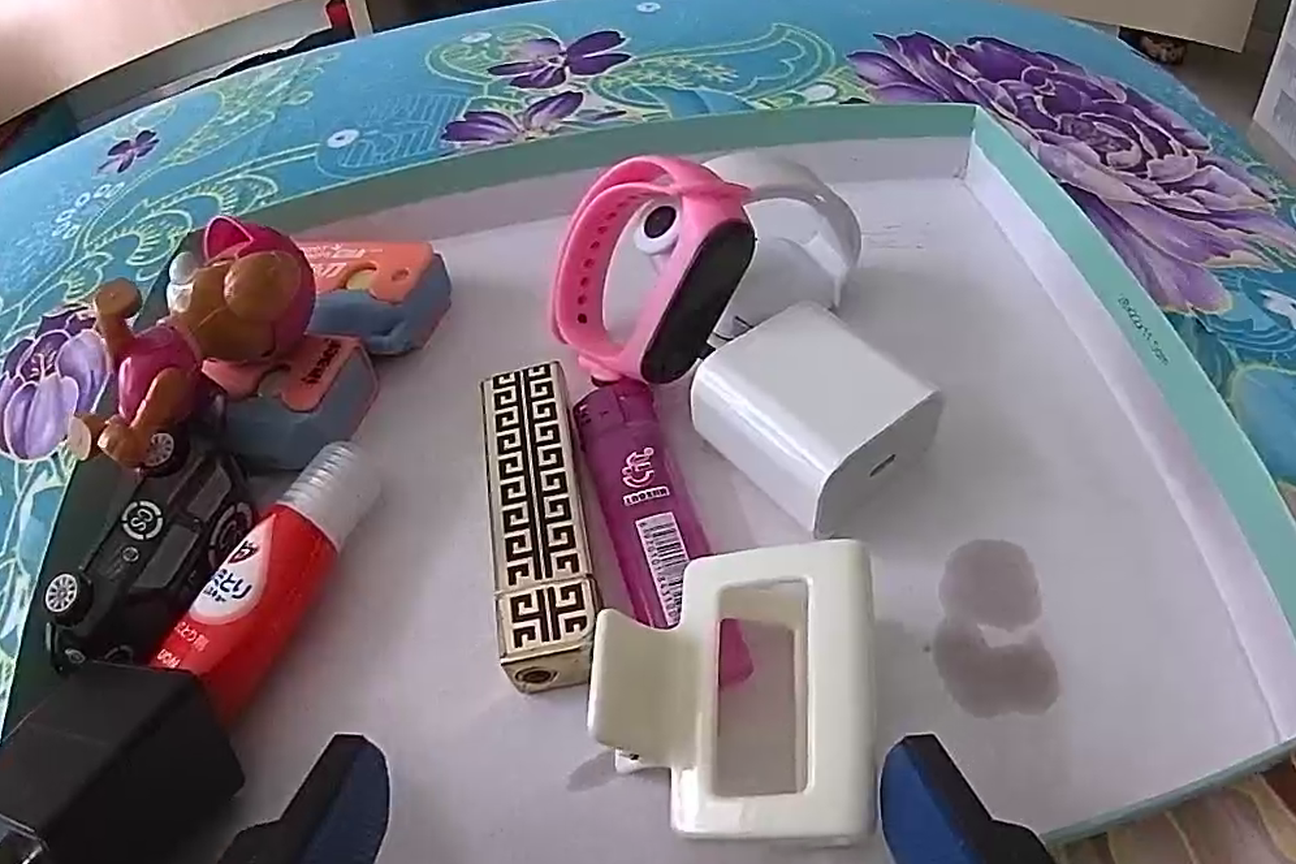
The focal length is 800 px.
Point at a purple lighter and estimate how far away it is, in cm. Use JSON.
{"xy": [653, 510], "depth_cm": 17.3}
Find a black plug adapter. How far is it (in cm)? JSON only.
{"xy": [113, 803], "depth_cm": 11.7}
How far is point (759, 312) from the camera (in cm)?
21.1
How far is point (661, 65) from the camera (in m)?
0.320
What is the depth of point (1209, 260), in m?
0.219
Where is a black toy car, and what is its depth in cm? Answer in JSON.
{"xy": [152, 556], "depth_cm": 16.4}
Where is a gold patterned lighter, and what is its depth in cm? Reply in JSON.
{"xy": [539, 530], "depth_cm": 16.7}
